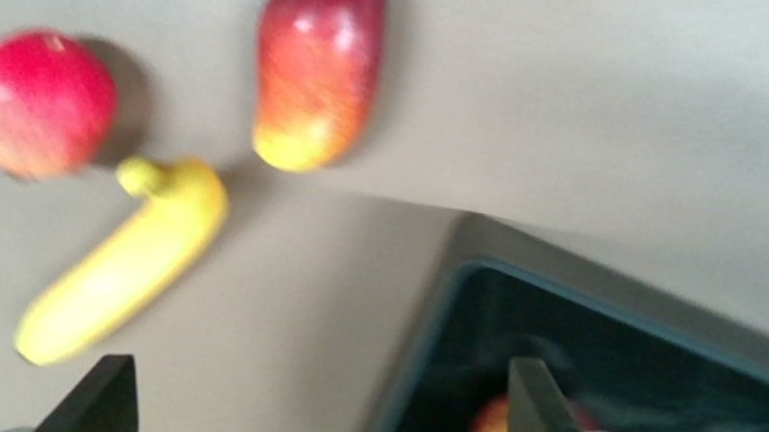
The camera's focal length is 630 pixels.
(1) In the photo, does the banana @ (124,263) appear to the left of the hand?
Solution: Yes.
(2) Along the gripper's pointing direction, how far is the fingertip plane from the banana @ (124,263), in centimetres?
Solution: 20.0 cm.
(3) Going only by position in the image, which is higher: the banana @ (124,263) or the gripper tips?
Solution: The banana @ (124,263).
